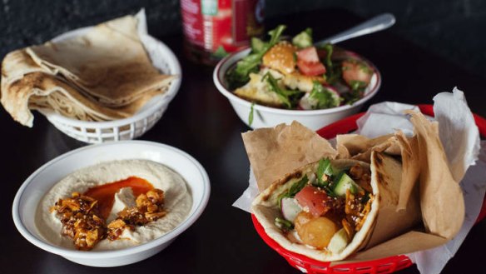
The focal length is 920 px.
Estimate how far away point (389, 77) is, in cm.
109.2
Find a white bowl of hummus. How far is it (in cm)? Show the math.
Position in the image: (126, 197)
Edge pixels: (14, 217), (209, 184)
Size in pixels = √((209 − 14)² + (217 − 184)²) = 198 px
Actual size ≈ 17.2 cm
Depth = focal length × actual size / size in pixels = 920 × 17.2 / 198 = 79.9 cm
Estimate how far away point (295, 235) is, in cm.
72.3
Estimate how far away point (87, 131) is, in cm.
90.0
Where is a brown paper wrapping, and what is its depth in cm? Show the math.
Position in the image: (414, 180)
Edge pixels: (244, 133), (463, 213)
Size in pixels = √((463 − 244)² + (213 − 133)²) = 233 px
Actual size ≈ 18.2 cm
Depth = focal length × actual size / size in pixels = 920 × 18.2 / 233 = 71.9 cm
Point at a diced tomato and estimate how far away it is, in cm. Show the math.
Position in the image: (313, 200)
Edge pixels: (300, 191), (327, 211)
Size in pixels = √((327 − 300)² + (211 − 191)²) = 34 px
Actual size ≈ 2.7 cm
Depth = focal length × actual size / size in pixels = 920 × 2.7 / 34 = 73.1 cm
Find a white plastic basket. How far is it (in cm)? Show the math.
Position in the image: (140, 117)
Edge pixels: (71, 137), (178, 62)
Size in pixels = √((178 − 71)² + (137 − 62)²) = 131 px
Actual size ≈ 12.8 cm
Depth = focal length × actual size / size in pixels = 920 × 12.8 / 131 = 89.9 cm
